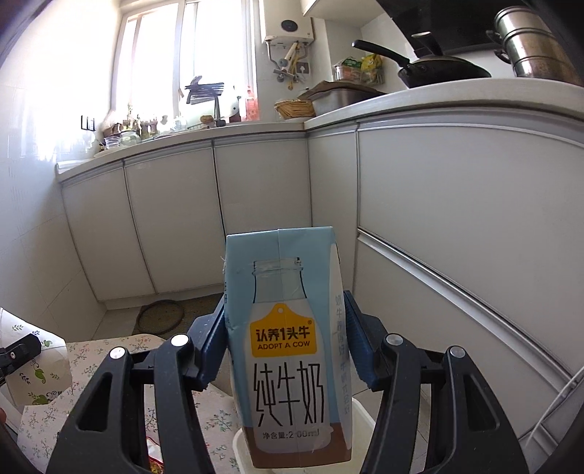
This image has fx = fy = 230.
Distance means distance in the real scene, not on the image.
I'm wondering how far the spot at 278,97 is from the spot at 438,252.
1368 mm or so.
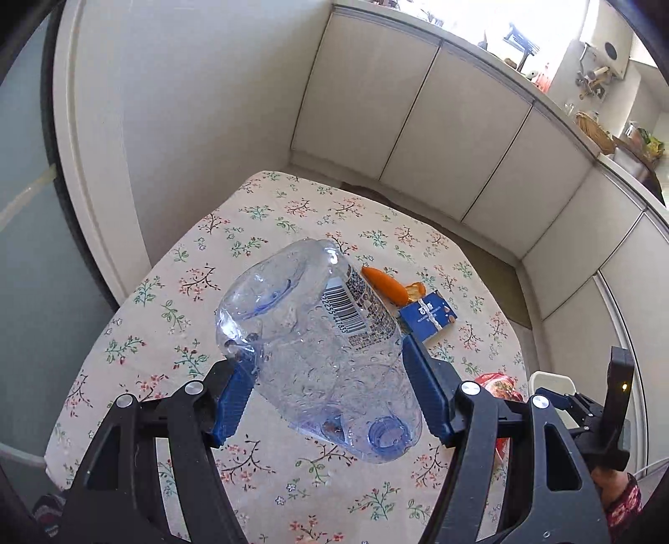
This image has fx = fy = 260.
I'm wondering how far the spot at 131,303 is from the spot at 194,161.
357 mm or so.
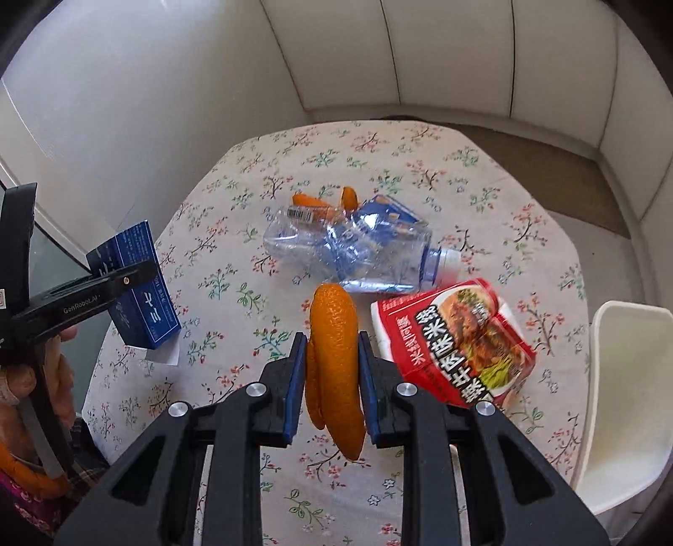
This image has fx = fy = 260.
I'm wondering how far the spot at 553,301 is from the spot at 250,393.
252 mm or so.
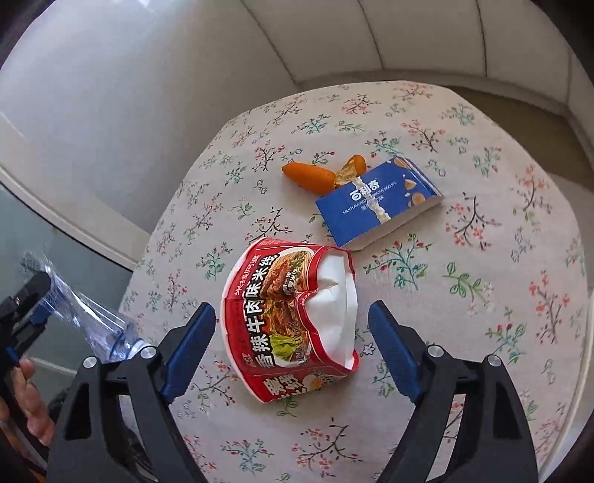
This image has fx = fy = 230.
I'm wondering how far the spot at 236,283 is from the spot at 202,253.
147 mm or so.
